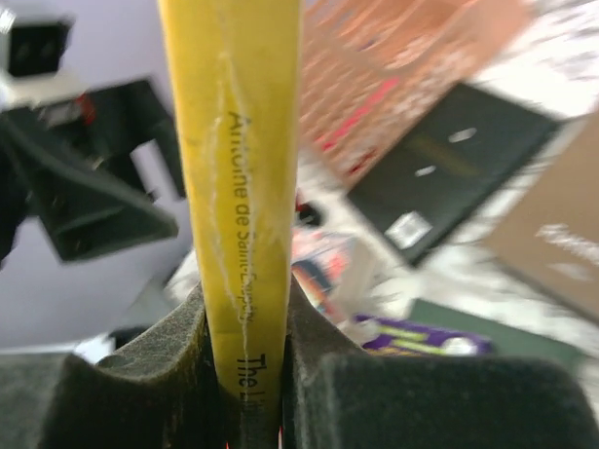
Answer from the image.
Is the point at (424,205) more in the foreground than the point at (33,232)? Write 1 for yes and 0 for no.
1
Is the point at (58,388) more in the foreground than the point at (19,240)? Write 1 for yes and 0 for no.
1
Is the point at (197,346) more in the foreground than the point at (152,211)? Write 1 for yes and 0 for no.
1
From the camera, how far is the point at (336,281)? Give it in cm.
I'd say 46.9 cm.
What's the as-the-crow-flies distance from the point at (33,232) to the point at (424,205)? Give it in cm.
Best guess: 61.3 cm.
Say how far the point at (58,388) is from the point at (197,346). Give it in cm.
About 5.0 cm.
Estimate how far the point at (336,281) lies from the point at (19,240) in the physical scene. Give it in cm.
About 53.9 cm.
